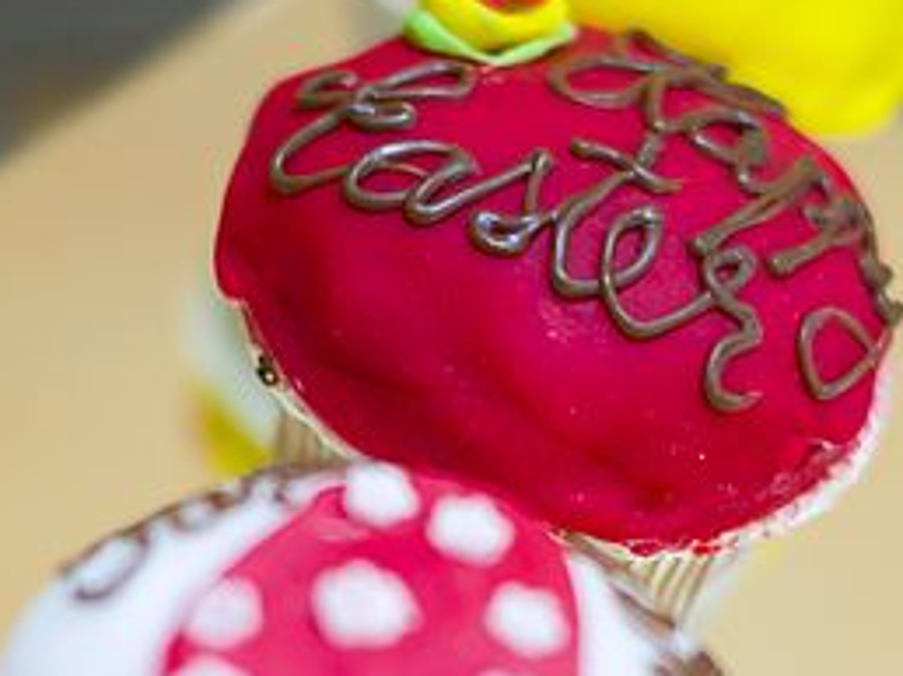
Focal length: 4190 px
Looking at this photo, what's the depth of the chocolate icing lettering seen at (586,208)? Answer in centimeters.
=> Roughly 42.3 cm.
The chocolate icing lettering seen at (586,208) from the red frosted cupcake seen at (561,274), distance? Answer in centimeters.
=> Best guess: 0.8 cm.
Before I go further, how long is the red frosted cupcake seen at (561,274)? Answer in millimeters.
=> Roughly 71 mm.
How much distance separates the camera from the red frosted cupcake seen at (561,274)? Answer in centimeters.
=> About 42.1 cm.
